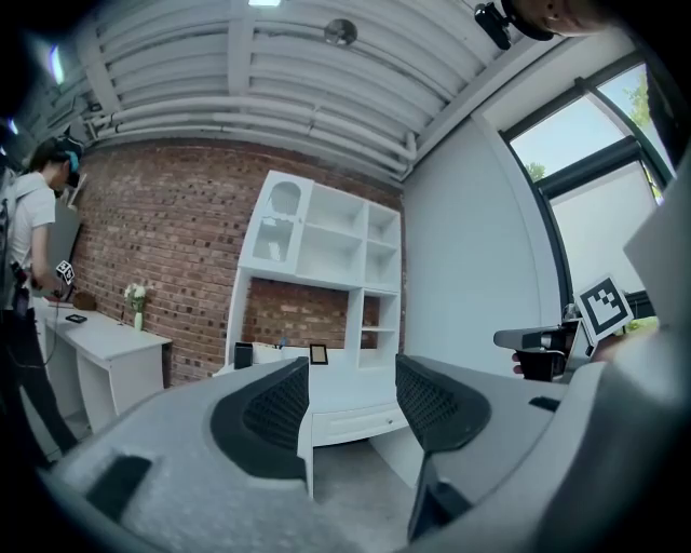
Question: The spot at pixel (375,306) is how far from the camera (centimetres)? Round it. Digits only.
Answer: 131

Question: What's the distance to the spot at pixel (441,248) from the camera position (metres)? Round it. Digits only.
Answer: 1.21

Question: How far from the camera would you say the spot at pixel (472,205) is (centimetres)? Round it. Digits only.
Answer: 97

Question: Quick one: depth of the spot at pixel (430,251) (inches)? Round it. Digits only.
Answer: 51

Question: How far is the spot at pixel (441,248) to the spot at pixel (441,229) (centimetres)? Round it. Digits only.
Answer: 17

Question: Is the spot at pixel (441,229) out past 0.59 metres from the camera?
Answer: Yes

